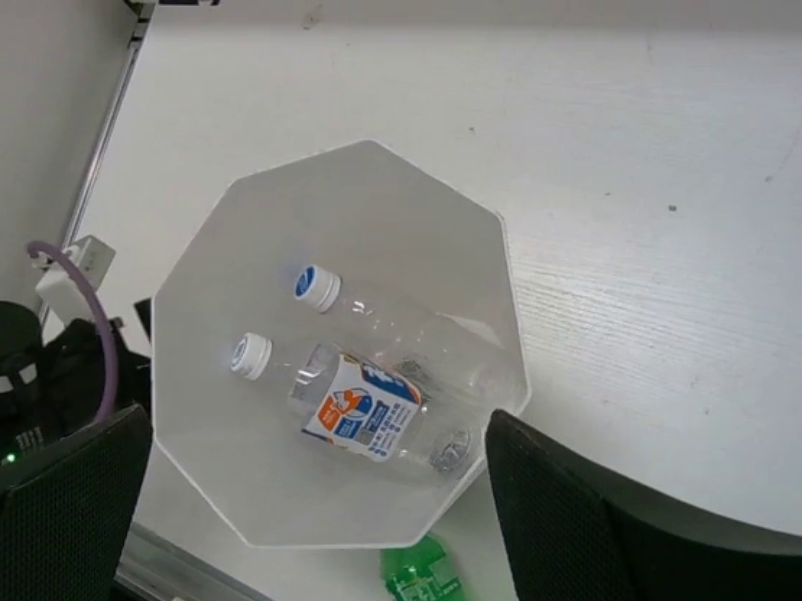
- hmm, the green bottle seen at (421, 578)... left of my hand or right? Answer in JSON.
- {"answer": "right"}
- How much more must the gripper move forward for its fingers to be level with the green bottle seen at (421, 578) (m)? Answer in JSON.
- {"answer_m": 0.075}
